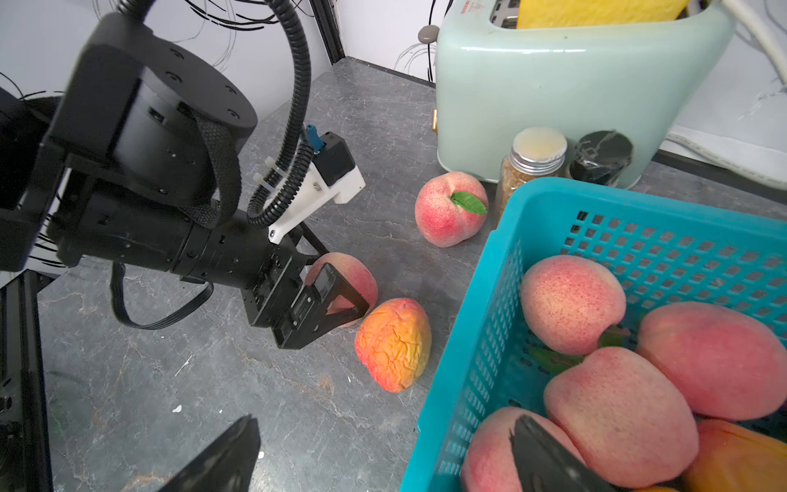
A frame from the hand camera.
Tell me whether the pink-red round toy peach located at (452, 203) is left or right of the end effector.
Relative to the gripper, the pink-red round toy peach located at (452, 203) is on the right.
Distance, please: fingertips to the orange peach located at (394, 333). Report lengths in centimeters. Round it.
The orange peach located at (394, 333) is located 14 cm from the end effector's fingertips.
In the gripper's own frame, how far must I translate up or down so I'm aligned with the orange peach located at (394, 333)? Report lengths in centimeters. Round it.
The gripper's vertical error to the orange peach located at (394, 333), expressed in its own frame, is 8 cm down.
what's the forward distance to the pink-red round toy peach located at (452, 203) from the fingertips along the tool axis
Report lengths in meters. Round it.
To be level with the pink-red round toy peach located at (452, 203), the gripper must still advance 0.21 m.
